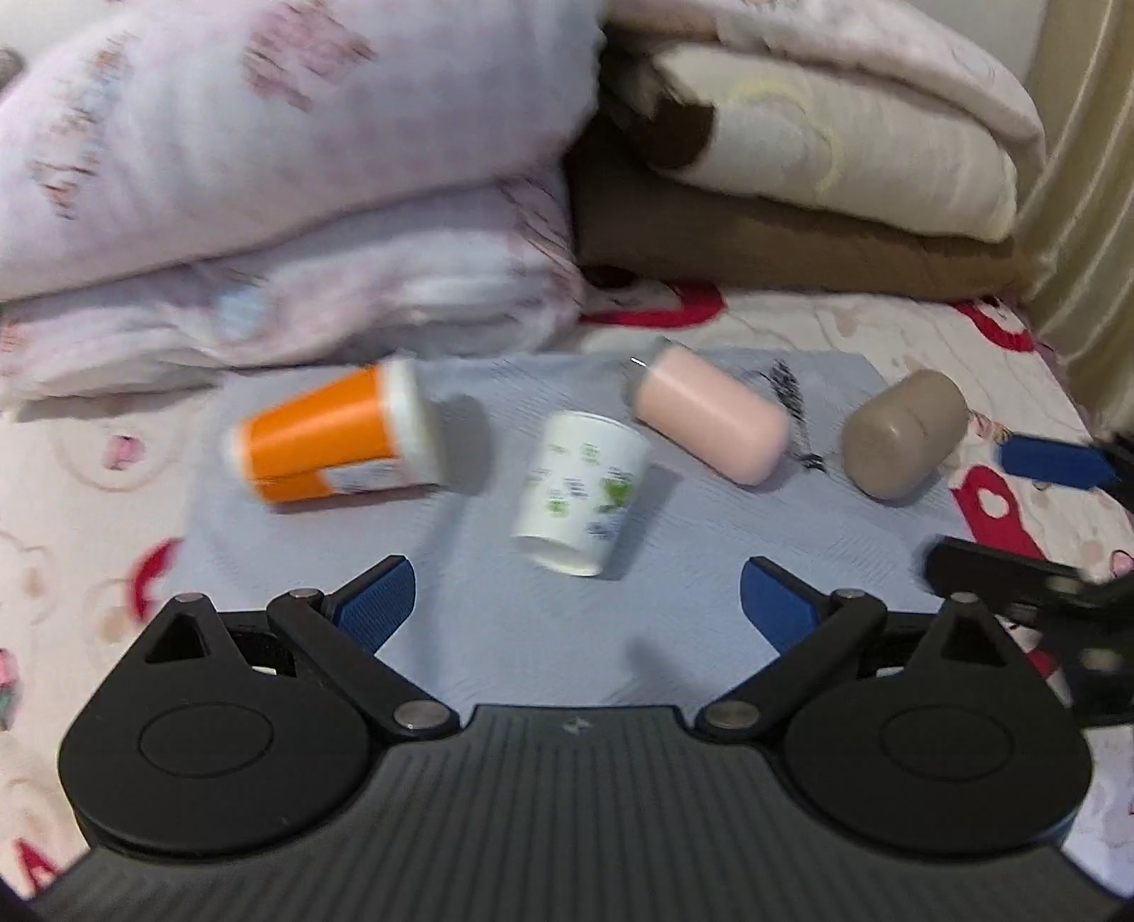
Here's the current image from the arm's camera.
From the camera's view, the space between the tan cup @ x=900, y=433 and the white cup @ x=577, y=493 lies on which side of the white cup @ x=577, y=493, right or left?
right
Is the x-value of the tan cup @ x=900, y=433 larger than that of the white cup @ x=577, y=493 in the image?
yes
Suppose a toss meant for the orange cup @ x=333, y=444 hit the pink cup @ x=709, y=419 instead. Did it go wide to the left or right of the target, as seen by the camera?
right
